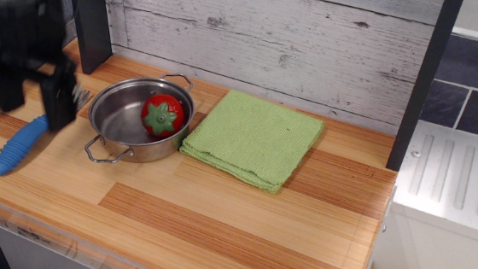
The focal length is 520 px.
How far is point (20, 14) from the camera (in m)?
0.371
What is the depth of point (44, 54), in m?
0.392
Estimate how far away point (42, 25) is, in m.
0.392
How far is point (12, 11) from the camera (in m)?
0.369
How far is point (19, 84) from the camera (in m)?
0.448
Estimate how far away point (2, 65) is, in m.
0.420
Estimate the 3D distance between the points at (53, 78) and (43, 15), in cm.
4.8
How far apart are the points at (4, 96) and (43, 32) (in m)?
0.077
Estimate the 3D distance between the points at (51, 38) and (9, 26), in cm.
3.5
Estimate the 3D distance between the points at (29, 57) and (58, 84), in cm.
2.9
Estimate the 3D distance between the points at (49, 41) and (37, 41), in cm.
1.3
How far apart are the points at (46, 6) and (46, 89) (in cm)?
6.2
